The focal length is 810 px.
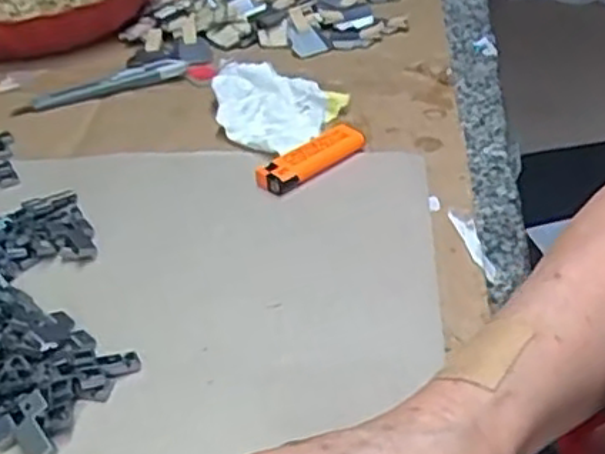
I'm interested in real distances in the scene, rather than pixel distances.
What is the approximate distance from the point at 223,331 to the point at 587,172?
0.584 meters

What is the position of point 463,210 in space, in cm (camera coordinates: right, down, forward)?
(10.1, -1.0, 49.9)

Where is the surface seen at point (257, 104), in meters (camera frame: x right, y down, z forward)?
(-0.031, -0.087, 0.583)

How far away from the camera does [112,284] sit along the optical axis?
18.29 inches

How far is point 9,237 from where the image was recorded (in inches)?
18.76

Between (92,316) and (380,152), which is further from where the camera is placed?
(380,152)

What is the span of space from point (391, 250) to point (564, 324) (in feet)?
0.590

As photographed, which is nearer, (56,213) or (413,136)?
(56,213)

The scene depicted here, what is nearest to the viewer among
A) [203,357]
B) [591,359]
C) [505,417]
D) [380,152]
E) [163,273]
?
[505,417]

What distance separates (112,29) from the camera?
2.402 ft

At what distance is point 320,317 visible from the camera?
0.437m

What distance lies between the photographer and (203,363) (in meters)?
0.413

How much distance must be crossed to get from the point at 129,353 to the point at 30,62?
0.372m

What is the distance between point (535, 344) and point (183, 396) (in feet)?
0.591

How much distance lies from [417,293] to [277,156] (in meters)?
0.144

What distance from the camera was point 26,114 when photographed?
24.57 inches

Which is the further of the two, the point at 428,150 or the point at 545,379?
the point at 428,150

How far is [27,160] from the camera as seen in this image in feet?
1.876

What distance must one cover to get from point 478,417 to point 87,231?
0.974 ft

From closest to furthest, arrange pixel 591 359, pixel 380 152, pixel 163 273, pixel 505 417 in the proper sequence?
pixel 505 417
pixel 591 359
pixel 163 273
pixel 380 152

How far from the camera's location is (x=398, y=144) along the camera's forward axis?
0.564 m

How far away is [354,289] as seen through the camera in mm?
455

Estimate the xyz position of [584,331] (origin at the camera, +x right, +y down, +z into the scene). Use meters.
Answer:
(0.111, 0.041, 0.310)
